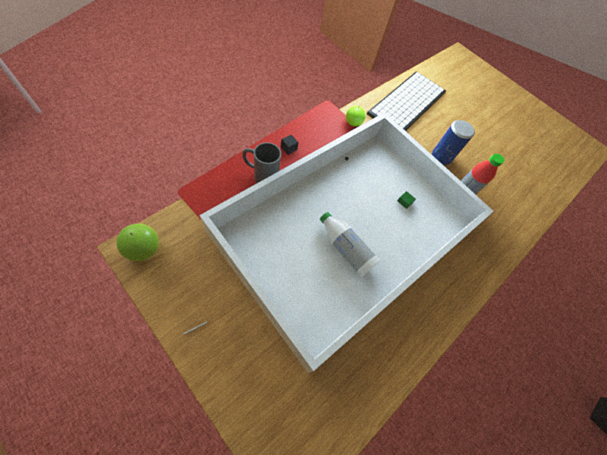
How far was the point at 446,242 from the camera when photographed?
2.749 feet

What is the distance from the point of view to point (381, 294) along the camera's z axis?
2.460 feet

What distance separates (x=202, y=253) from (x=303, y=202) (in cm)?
28.2

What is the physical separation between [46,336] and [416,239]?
5.098ft

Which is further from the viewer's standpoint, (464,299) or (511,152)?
(511,152)

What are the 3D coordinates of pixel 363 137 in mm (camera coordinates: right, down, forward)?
(173, -261, 928)

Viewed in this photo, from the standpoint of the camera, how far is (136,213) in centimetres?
167.4

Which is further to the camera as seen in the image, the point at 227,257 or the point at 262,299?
the point at 227,257

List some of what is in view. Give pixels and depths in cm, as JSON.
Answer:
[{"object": "can", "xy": [453, 142], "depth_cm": 88.2}, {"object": "block", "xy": [406, 199], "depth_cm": 85.9}, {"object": "bottle", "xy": [349, 244], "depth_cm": 73.7}]

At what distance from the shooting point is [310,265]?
761 mm

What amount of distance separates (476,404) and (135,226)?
1.603 meters

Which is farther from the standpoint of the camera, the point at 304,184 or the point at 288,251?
the point at 304,184

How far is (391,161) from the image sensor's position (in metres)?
0.942

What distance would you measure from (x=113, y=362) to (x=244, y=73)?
1925 mm

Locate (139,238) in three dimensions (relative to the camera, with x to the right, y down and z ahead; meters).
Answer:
(-0.342, 0.023, 0.665)

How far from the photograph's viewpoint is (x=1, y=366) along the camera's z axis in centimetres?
129.7

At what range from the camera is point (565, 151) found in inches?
41.73

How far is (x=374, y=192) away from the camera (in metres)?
0.881
